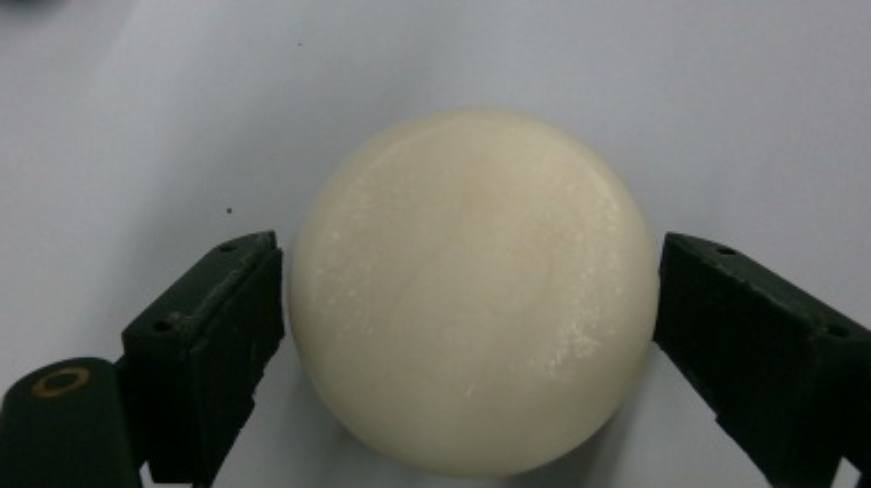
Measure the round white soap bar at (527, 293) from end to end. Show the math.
Real span ≈ 5.5 cm
Opposite edges: (289, 293), (656, 293)
Span in pixels = 656 - 289 = 367 px
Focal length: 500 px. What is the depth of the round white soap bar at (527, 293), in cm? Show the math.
Distance = focal length * real span / span in pixels = 500 * 5.5 / 367 = 7.5 cm
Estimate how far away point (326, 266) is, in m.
0.085
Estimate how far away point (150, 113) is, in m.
0.128
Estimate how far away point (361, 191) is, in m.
0.086
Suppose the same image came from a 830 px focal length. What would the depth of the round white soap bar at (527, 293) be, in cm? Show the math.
Distance = focal length * real span / span in pixels = 830 * 5.5 / 367 = 12.4 cm
